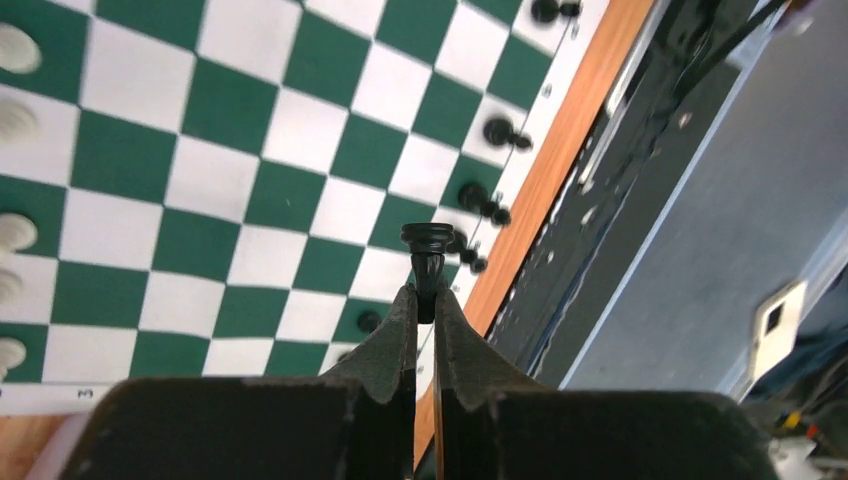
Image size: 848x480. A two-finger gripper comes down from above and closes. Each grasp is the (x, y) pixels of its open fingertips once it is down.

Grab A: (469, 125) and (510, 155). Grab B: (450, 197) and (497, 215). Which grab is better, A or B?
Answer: B

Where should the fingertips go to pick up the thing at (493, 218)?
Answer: [[461, 222], [492, 178]]

